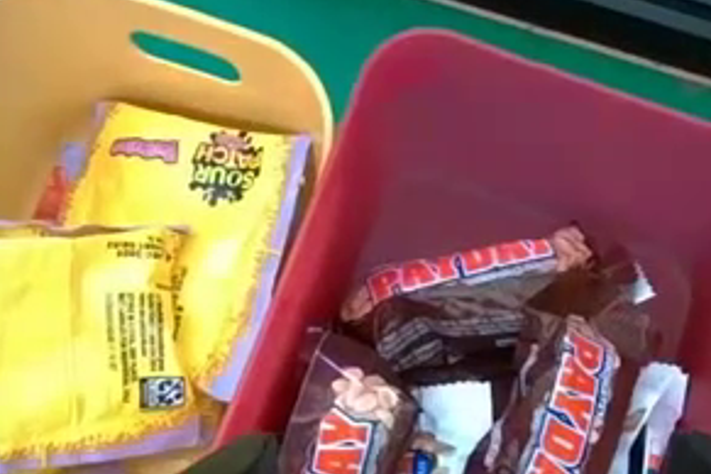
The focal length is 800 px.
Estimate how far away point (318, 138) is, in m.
0.223
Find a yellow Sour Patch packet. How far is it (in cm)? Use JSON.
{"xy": [25, 311], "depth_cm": 20.2}
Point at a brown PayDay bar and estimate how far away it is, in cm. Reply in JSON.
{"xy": [353, 421], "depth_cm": 20.8}
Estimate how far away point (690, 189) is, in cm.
23.1
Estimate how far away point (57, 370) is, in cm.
20.8
